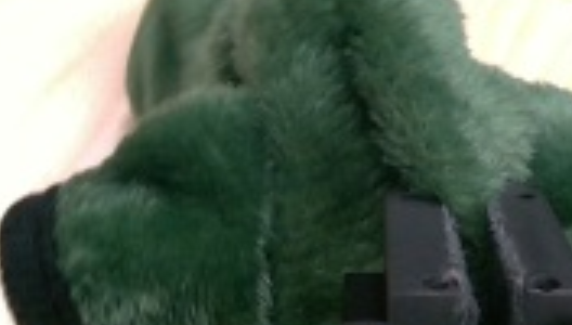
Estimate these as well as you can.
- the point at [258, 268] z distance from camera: 0.109 metres.
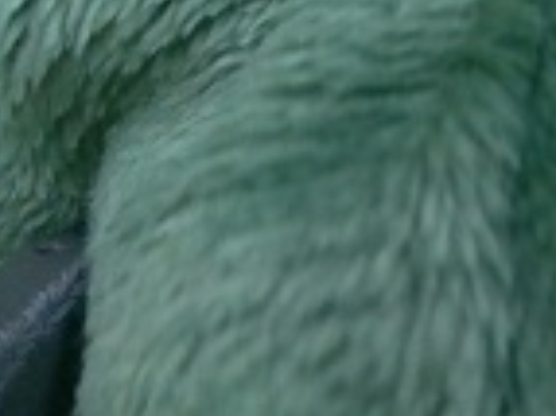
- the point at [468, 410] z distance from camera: 0.060 metres.
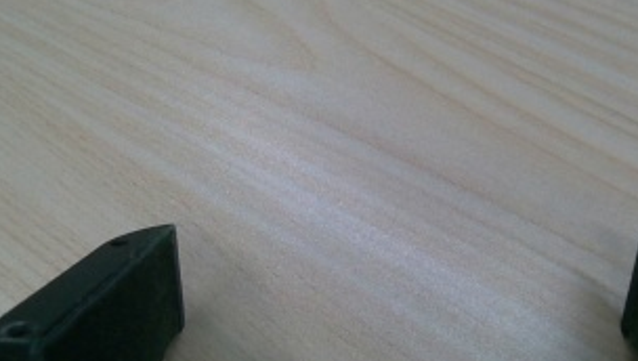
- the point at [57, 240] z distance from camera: 0.109 metres.
